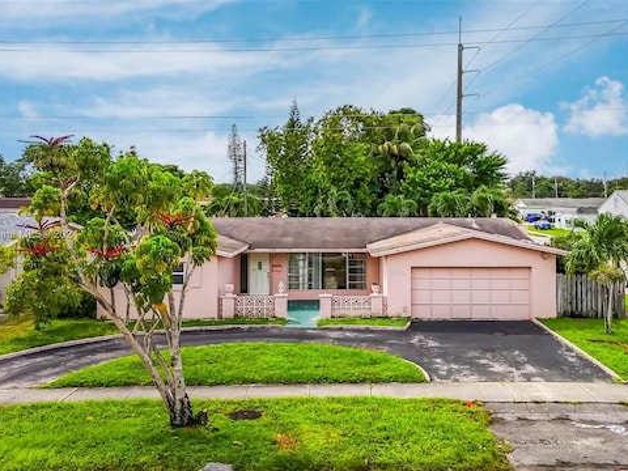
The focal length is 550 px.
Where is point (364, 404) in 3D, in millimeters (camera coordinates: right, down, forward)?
(1013, 3395, 10999)

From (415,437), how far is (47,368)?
32.8ft

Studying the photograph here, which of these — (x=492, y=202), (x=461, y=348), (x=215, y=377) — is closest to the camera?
(x=215, y=377)

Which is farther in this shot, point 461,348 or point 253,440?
point 461,348

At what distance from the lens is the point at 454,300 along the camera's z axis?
65.8 feet

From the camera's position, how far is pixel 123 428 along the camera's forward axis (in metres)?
9.91

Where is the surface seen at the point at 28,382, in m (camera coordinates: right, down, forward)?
(-6.75, 3.48, 13.21)

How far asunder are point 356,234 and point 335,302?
534 centimetres

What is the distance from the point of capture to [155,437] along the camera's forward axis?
943cm

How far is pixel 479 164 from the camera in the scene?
44.4m

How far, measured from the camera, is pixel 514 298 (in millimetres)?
19890

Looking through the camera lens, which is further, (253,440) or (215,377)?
(215,377)

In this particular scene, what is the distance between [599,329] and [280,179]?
3216 centimetres

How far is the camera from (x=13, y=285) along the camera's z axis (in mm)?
12766

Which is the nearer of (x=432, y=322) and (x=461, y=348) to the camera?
(x=461, y=348)

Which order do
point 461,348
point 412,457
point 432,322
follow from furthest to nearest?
point 432,322
point 461,348
point 412,457

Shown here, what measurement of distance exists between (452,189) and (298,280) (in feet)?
74.0

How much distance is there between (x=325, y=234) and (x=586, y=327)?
1132 centimetres

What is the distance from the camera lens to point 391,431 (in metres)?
9.61

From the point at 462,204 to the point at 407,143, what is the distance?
11.9 m

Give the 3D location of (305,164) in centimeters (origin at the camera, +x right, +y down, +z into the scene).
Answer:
(-70, -602, 4645)

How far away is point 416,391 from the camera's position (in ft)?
39.3

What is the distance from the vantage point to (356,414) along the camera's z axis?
34.4ft
